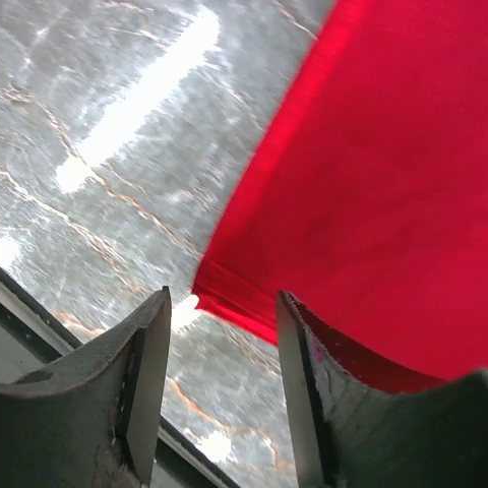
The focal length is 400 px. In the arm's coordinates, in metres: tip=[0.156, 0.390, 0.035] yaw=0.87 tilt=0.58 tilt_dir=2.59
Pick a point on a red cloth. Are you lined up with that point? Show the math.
Red cloth: at (393, 200)
Going straight down, the gripper lands at: (228, 278)
Gap right in the image ≈ 0.064 m
Gap up in the image ≈ 0.036 m
Image right, in the arm's axes = (cos(yaw), sin(yaw)) = (cos(0.87), sin(0.87)) = (0.645, 0.764)
Image up, in the arm's axes = (-sin(yaw), cos(yaw)) = (-0.764, 0.645)
Move = gap right × image right + gap up × image up = 0.064 × (0.645, 0.764) + 0.036 × (-0.764, 0.645) = (0.014, 0.072) m
Goal = tip + move = (0.156, 0.390) + (0.014, 0.072) = (0.170, 0.462) m
Length of the move = √(0.014² + 0.072²) = 0.073 m
Lined up (within 0.02 m)? 0.073 ≥ 0.02, so no
